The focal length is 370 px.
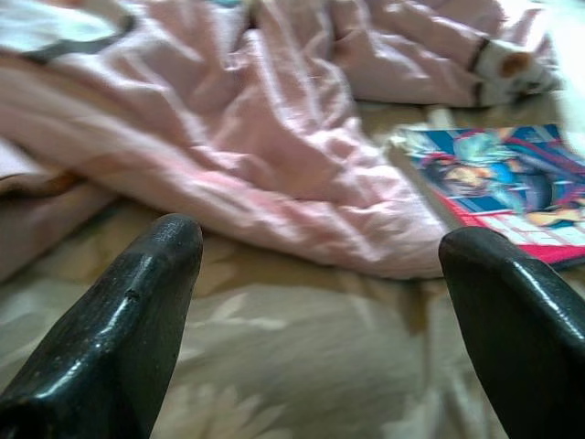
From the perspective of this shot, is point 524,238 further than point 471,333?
Yes

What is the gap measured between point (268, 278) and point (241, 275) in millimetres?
15

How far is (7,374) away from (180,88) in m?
0.180

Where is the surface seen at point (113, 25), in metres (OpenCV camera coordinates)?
(-0.113, -0.120, 0.225)

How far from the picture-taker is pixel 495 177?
0.301m

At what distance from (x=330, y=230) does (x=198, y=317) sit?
0.287 ft

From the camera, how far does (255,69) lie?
0.259 metres

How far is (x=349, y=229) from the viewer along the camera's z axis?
222 millimetres

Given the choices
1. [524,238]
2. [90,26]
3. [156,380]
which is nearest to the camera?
[156,380]

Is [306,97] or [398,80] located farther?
[398,80]

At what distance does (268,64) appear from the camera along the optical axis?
269mm

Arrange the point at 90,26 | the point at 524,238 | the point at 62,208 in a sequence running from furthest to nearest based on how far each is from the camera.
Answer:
the point at 524,238 → the point at 90,26 → the point at 62,208

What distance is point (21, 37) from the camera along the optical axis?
0.636 ft

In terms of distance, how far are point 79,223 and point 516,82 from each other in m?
0.428

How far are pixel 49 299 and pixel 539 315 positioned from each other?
0.203 metres

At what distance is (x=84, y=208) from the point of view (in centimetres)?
20.0

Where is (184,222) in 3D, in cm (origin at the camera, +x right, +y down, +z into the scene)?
(-2.9, 0.1, 9.6)

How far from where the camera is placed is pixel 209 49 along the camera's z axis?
10.17 inches

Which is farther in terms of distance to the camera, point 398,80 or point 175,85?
point 398,80

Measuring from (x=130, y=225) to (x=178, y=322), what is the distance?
15.4 cm

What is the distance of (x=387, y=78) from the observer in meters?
0.348

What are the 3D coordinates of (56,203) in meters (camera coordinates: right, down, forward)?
(-0.123, -0.008, 0.187)

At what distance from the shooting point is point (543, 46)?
467 millimetres
